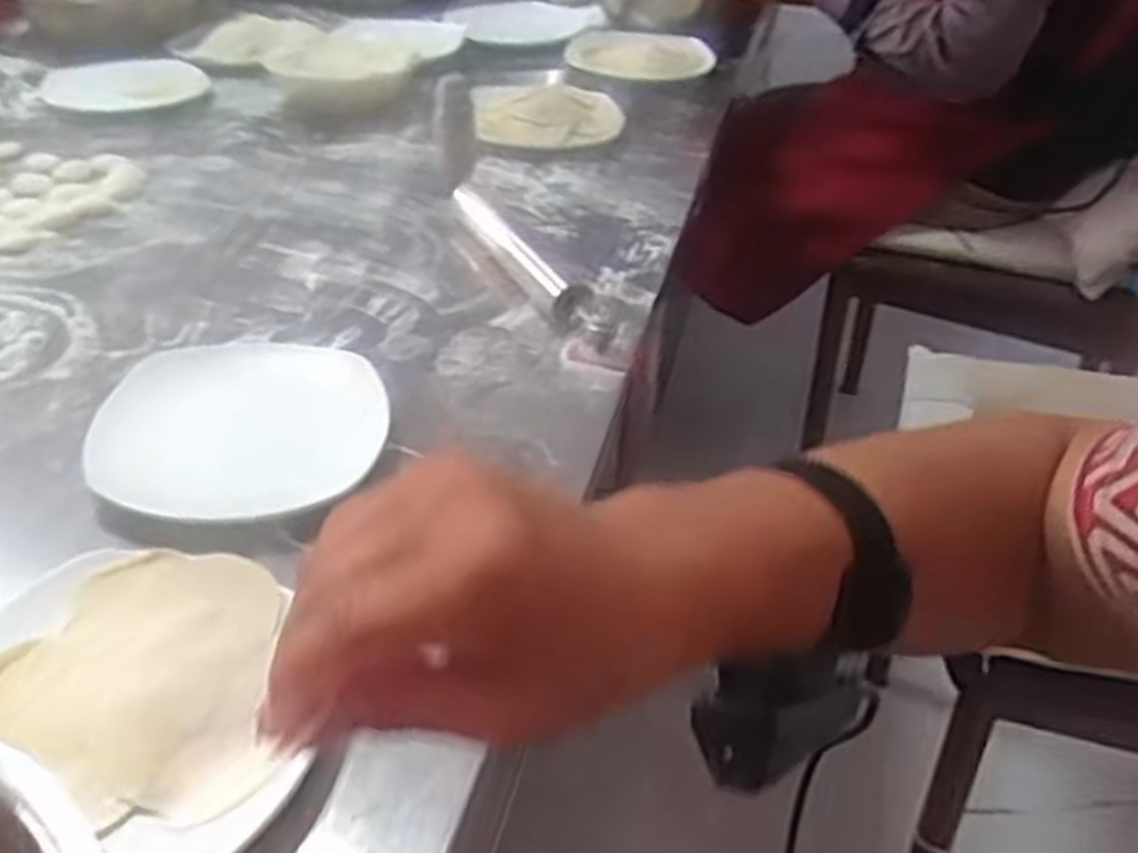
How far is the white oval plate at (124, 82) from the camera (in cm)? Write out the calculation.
Opposite edges: (38, 94), (210, 79)
True size ~ 20.1 cm
Size in pixels = sqrt((210 - 38)**2 + (94 - 79)**2) = 173 px
Focal length ~ 1060 px
Distance = focal length * true size / size in pixels = 1060 * 20.1 / 173 = 123.2 cm
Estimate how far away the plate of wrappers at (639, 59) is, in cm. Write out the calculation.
Opposite edges: (564, 51), (716, 62)
True size ~ 19.8 cm
Size in pixels = sqrt((716 - 564)**2 + (62 - 51)**2) = 152 px
Distance = focal length * true size / size in pixels = 1060 * 19.8 / 152 = 138.1 cm
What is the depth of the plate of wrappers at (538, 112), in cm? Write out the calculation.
Opposite edges: (472, 121), (623, 112)
True size ~ 16.6 cm
Size in pixels = sqrt((623 - 472)**2 + (121 - 112)**2) = 151 px
Distance = focal length * true size / size in pixels = 1060 * 16.6 / 151 = 116.5 cm
